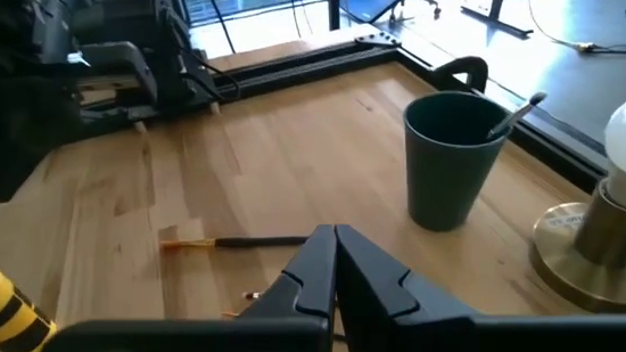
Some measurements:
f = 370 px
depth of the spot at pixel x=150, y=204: 39.6 centimeters
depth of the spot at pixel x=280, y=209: 37.8 centimeters
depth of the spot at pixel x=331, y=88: 56.6 centimeters
